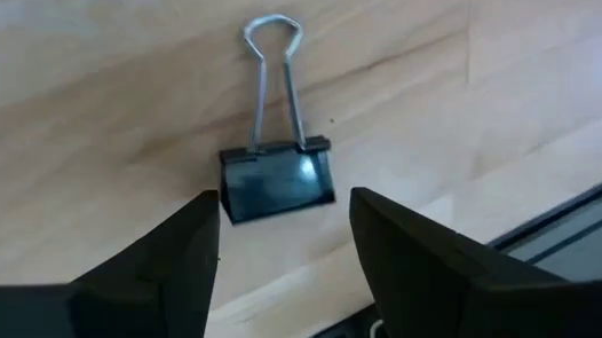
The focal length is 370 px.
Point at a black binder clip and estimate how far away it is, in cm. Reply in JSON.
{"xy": [278, 180], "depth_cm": 10.9}
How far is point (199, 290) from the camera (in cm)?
8.1
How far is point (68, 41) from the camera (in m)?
0.08
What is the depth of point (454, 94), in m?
0.13
